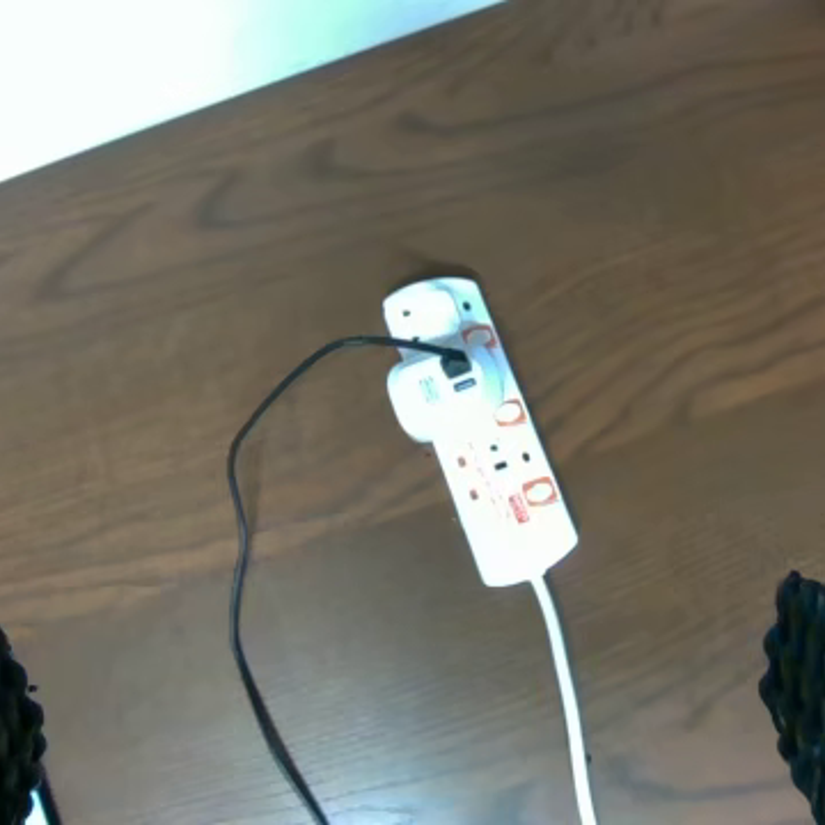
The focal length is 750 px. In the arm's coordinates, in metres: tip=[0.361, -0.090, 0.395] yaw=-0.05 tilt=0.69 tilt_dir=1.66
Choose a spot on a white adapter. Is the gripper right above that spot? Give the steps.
White adapter: at (459, 402)
Spot straight below the gripper: (446, 621)
Error right in the image: about 0.012 m
Error up in the image: about 0.130 m
Image right, in the arm's axes = (cos(yaw), sin(yaw)) = (cos(-0.05), sin(-0.05)) = (0.999, -0.050)
Image up, in the arm's axes = (-sin(yaw), cos(yaw)) = (0.050, 0.999)
Move = error right * image right + error up * image up = 0.012 * (0.999, -0.050) + 0.130 * (0.050, 0.999) = (0.018, 0.129) m
New position = tip + move = (0.361, -0.090) + (0.018, 0.129) = (0.379, 0.039) m
Distance to move = sqrt(0.018^2 + 0.129^2) = 0.130 m
Lined up (within 0.02 m)? 0.130 >= 0.02, so no
